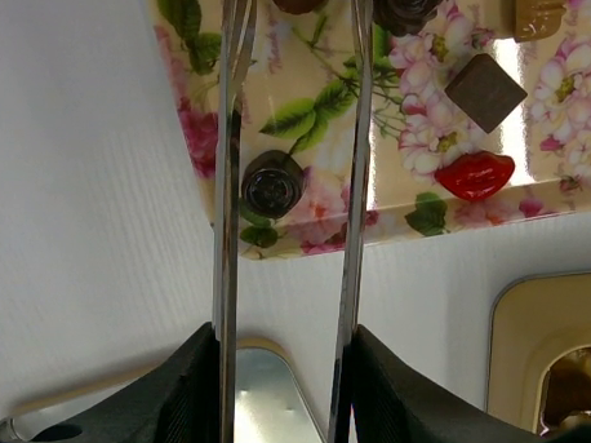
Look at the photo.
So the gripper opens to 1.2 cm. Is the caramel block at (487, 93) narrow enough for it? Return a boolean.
False

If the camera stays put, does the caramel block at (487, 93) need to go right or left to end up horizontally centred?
Left.

